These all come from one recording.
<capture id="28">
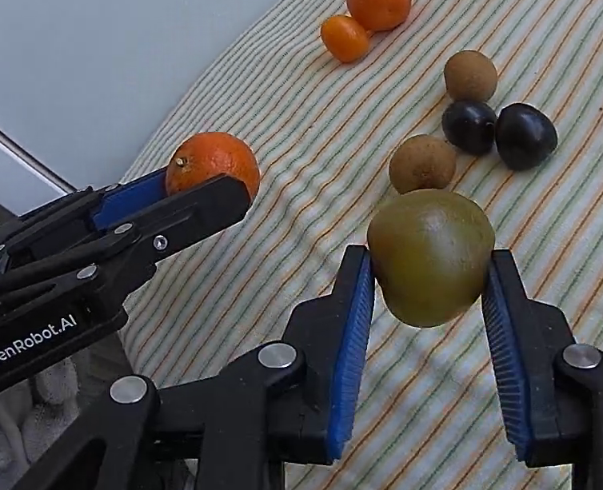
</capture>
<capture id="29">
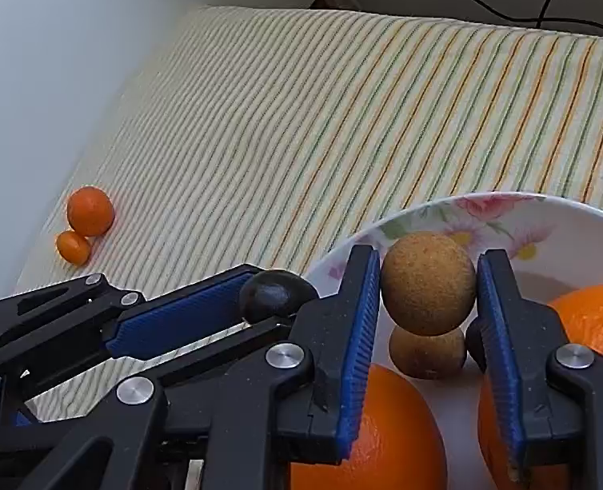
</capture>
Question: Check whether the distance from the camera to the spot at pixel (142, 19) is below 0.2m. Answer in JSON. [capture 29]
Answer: {"answer": false}

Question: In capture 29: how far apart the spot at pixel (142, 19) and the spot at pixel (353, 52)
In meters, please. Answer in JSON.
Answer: {"answer_m": 0.265}

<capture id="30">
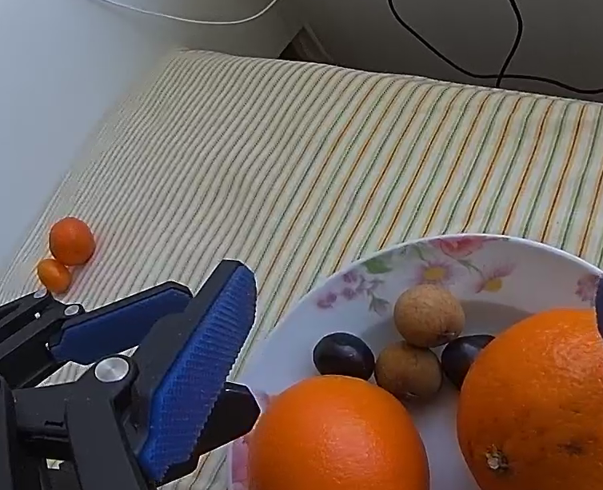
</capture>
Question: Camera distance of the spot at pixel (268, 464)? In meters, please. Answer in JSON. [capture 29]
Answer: {"answer_m": 0.065}

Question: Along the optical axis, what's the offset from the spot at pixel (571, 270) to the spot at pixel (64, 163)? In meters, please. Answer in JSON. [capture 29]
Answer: {"answer_m": 0.291}

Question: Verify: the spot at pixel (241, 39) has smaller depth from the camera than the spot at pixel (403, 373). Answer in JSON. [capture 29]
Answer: {"answer": false}

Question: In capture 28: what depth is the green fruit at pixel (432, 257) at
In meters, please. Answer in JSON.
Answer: {"answer_m": 0.103}

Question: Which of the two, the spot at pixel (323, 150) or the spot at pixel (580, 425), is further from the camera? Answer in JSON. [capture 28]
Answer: {"answer": "spot at pixel (323, 150)"}

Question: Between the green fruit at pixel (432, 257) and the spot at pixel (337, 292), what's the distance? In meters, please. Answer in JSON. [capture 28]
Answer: {"answer_m": 0.022}

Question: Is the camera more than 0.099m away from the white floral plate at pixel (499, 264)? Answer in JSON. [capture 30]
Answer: {"answer": true}

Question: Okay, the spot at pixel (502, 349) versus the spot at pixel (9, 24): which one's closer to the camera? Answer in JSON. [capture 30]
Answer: {"answer": "spot at pixel (502, 349)"}

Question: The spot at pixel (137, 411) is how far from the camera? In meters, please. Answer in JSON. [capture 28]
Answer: {"answer_m": 0.073}

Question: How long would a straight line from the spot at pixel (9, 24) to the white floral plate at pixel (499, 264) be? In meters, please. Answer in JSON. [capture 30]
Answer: {"answer_m": 0.430}

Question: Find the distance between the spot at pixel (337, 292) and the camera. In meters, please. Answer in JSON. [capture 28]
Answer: {"answer_m": 0.101}

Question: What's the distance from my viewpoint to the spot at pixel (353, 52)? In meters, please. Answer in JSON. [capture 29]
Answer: {"answer_m": 0.272}

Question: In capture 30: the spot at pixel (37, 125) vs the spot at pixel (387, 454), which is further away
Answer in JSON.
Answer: {"answer": "spot at pixel (37, 125)"}

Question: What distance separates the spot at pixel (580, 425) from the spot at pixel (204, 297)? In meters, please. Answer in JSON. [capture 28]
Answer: {"answer_m": 0.199}

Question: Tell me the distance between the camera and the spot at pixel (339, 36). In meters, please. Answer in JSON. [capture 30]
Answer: {"answer_m": 0.533}

